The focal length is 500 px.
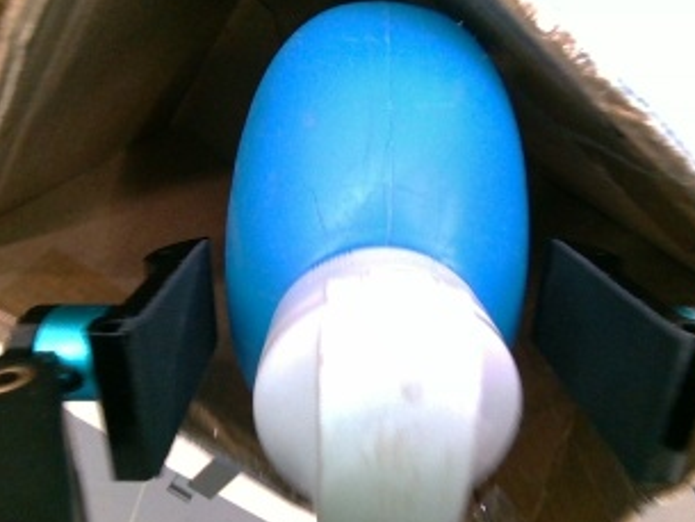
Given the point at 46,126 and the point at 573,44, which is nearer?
the point at 573,44

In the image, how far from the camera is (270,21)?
9.04 inches

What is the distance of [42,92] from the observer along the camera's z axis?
9.2 centimetres

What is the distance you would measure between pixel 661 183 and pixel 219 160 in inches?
7.72

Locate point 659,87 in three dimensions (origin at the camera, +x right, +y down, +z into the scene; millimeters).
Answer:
(143, -80, 231)

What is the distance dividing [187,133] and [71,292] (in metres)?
0.16

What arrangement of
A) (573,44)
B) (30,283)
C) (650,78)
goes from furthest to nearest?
(650,78), (30,283), (573,44)

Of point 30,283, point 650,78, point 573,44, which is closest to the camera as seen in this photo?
point 573,44

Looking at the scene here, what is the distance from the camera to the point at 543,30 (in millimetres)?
74

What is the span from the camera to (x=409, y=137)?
0.08 m

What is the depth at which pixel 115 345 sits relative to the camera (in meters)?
0.07

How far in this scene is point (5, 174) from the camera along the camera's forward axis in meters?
0.10

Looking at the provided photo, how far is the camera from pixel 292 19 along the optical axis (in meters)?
0.23

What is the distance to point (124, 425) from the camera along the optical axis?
68 mm

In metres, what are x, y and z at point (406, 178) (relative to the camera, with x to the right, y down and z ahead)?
(0.009, -0.013, 0.078)

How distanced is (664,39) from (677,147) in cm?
18.6

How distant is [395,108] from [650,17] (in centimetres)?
20.3

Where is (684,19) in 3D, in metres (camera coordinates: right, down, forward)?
(0.147, -0.106, 0.220)

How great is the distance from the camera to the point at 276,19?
0.23m

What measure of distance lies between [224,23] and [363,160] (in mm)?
186

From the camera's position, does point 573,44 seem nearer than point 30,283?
Yes

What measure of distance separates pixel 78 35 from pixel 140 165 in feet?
0.30
